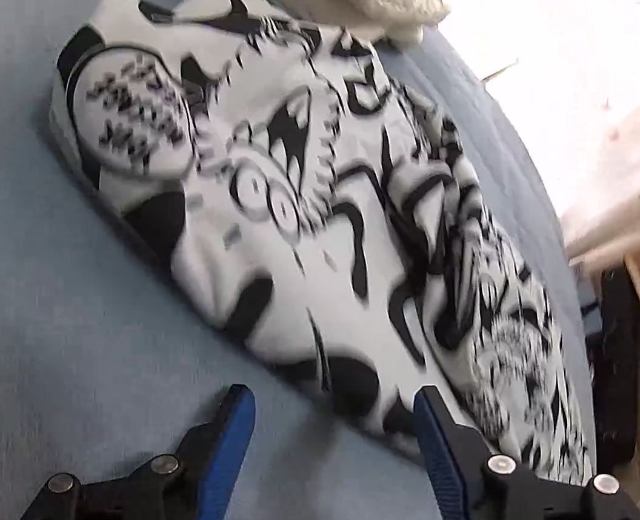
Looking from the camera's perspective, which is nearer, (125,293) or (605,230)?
(125,293)

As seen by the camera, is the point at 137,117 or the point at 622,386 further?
the point at 622,386

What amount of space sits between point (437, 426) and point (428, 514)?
0.11m

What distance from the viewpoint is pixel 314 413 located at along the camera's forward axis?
0.14 meters

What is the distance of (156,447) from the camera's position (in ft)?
0.32

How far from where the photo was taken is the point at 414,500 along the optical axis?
0.520ft

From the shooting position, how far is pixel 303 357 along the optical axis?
138 mm

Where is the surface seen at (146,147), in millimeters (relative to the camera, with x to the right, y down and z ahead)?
(-58, -39, 112)

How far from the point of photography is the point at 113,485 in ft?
0.21

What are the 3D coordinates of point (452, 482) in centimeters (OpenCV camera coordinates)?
(3.1, 5.3, 7.4)

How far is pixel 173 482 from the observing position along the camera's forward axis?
0.07 meters

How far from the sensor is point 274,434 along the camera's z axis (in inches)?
5.03

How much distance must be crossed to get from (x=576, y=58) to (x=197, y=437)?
1.67 meters

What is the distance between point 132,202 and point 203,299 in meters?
0.04

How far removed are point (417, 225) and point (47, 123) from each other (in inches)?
8.37

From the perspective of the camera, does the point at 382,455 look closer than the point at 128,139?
No

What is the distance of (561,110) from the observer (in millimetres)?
1215

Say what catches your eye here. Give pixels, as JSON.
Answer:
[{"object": "garment", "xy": [285, 224]}]
